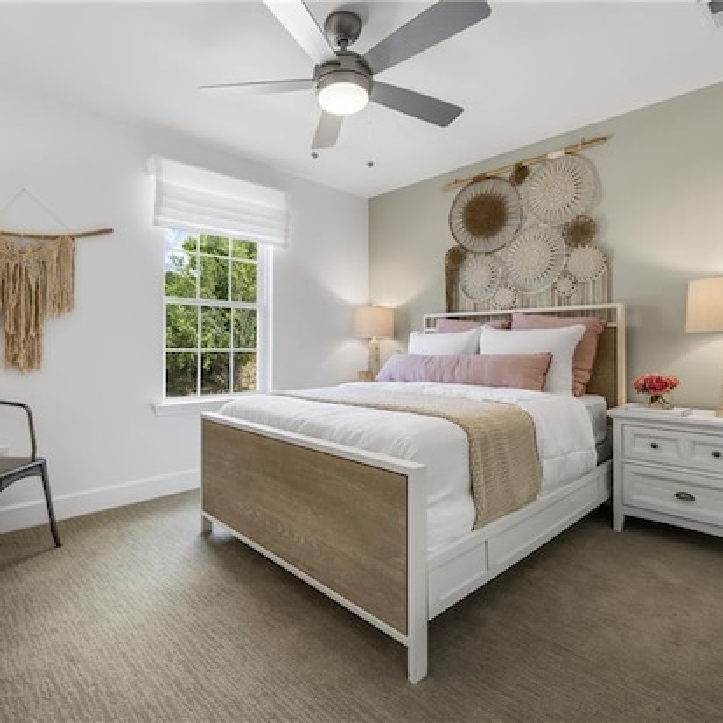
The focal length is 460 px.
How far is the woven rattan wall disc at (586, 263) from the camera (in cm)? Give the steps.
Endpoints: (565, 263), (607, 263)
True size ≈ 28.5 cm
Size in pixels = 607 - 565 = 42 px
Depth = focal length · true size / size in pixels = 460 · 28.5 / 42 = 312.1 cm
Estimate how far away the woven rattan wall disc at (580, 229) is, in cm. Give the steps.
Endpoints: (562, 230), (598, 230)
True size ≈ 24.6 cm
Size in pixels = 598 - 562 = 36 px
Depth = focal length · true size / size in pixels = 460 · 24.6 / 36 = 314.3 cm
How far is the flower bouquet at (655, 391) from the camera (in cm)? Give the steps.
Endpoints: (632, 385), (679, 385)
True size ≈ 26.4 cm
Size in pixels = 679 - 632 = 47 px
Depth = focal length · true size / size in pixels = 460 · 26.4 / 47 = 258.4 cm
